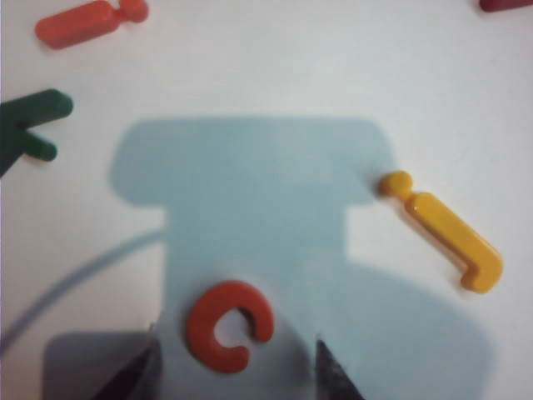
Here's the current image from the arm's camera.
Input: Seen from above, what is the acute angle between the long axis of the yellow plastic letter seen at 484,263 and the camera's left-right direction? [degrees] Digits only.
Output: 51
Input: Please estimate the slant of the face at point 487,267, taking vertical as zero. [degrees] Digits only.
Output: 88
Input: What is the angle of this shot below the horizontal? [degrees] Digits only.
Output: 86
